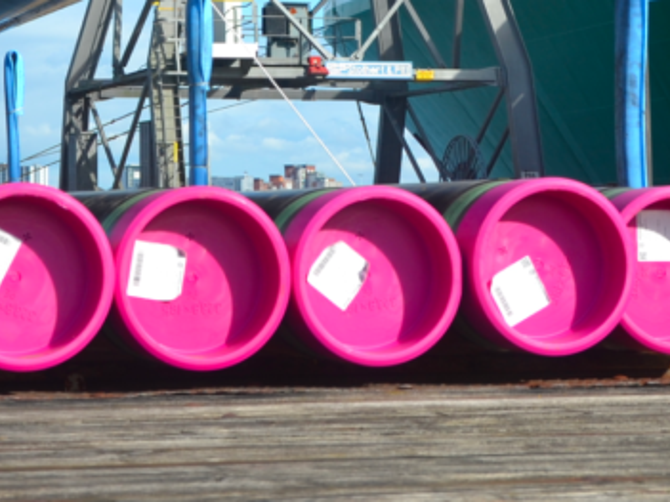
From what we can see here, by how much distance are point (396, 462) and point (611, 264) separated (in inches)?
100.0

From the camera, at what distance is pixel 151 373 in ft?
20.0

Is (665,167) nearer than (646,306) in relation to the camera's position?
No

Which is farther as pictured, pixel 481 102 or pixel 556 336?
pixel 481 102

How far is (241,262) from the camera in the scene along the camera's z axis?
583 cm

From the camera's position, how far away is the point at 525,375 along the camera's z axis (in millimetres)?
6630

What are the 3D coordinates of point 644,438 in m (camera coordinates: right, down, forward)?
(0.90, 0.55, 4.43)

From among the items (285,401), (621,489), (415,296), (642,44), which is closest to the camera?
(621,489)

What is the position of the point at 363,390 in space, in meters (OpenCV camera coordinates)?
(0.10, 0.52, 5.47)

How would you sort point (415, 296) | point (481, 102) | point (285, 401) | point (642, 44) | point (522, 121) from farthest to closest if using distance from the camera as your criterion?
point (481, 102), point (522, 121), point (642, 44), point (415, 296), point (285, 401)

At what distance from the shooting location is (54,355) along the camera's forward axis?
532cm

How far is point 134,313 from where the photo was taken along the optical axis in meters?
5.51

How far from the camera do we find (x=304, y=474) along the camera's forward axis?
367 cm

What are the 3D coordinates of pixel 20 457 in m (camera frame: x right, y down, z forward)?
(-0.83, 0.54, 3.78)

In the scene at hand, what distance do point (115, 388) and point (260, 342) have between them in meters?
0.74

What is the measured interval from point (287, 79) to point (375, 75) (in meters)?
2.07

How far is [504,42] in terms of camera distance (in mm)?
22564

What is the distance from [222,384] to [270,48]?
767 inches

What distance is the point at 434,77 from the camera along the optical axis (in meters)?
23.0

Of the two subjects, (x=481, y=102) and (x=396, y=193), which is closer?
(x=396, y=193)

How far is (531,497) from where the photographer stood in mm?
3445

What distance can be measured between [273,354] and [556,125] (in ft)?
76.6
